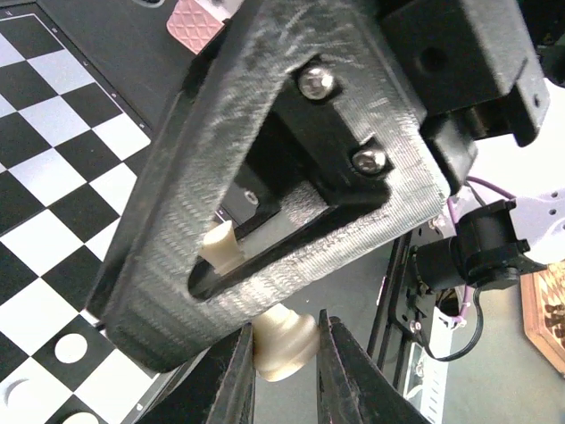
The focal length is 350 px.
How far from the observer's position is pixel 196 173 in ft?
0.209

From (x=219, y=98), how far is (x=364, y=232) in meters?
0.042

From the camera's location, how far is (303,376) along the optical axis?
0.311 metres

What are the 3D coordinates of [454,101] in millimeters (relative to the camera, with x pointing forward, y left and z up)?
(74, -37, 24)

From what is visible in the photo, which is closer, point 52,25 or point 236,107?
point 236,107

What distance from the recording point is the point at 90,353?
0.690 ft

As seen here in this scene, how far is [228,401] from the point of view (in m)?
0.064

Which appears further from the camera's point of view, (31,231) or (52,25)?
(52,25)

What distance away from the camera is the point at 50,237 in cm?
22.0

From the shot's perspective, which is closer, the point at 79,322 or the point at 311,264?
the point at 311,264

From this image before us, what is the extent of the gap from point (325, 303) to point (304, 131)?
30.4cm

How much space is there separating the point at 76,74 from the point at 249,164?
0.240m

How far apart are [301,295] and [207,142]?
0.976 ft

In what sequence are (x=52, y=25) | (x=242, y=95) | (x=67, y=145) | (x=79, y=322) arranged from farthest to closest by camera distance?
(x=52, y=25)
(x=67, y=145)
(x=79, y=322)
(x=242, y=95)

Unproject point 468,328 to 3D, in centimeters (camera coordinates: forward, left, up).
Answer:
(50.9, -27.5, -17.3)

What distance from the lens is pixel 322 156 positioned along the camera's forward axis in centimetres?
8.2

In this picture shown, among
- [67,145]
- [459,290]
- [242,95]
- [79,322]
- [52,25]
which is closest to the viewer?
[242,95]

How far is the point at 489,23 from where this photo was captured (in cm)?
6.4

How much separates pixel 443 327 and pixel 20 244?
0.476 m

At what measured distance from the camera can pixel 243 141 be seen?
65 mm

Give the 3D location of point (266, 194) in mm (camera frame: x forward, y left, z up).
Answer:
(112, 5, 6)

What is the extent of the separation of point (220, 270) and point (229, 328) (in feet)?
0.085

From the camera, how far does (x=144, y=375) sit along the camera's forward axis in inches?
8.78
